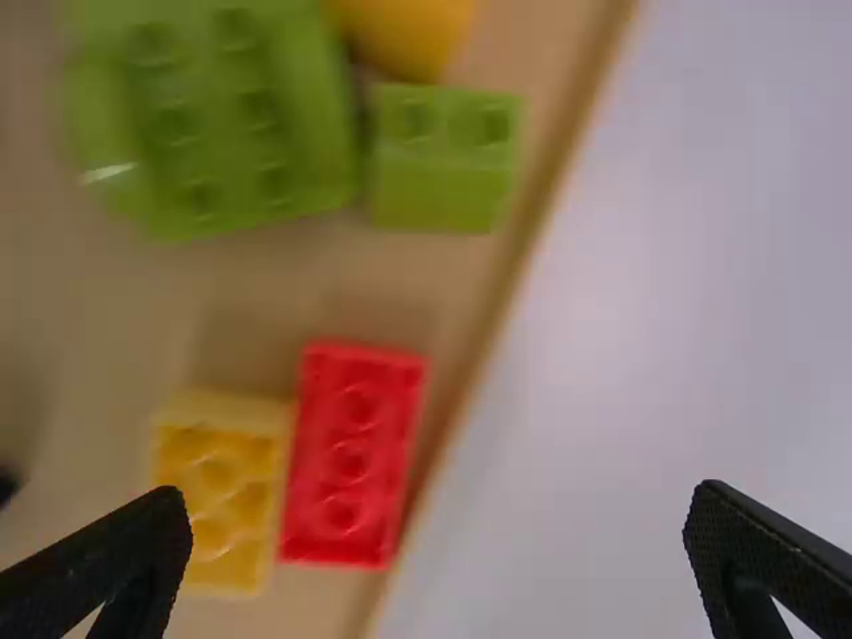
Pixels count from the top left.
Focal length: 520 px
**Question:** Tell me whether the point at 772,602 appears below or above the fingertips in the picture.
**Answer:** The point at 772,602 appears below the fingertips in the picture.

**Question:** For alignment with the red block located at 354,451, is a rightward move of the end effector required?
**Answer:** nope

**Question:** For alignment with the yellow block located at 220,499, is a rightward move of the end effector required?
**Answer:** nope

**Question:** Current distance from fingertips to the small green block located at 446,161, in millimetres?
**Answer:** It's 76 mm.

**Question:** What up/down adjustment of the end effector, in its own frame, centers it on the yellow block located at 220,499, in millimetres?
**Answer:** It's 27 mm down in the gripper's frame.

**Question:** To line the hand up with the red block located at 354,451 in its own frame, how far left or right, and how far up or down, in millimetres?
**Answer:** It's 24 mm left and 26 mm down.

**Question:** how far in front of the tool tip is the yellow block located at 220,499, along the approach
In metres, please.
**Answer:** Close to 0.030 m.

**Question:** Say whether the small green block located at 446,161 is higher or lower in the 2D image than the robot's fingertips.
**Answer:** The small green block located at 446,161 is higher in the 2D image.

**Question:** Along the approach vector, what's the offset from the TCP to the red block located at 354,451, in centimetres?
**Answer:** 4.8 cm ahead.

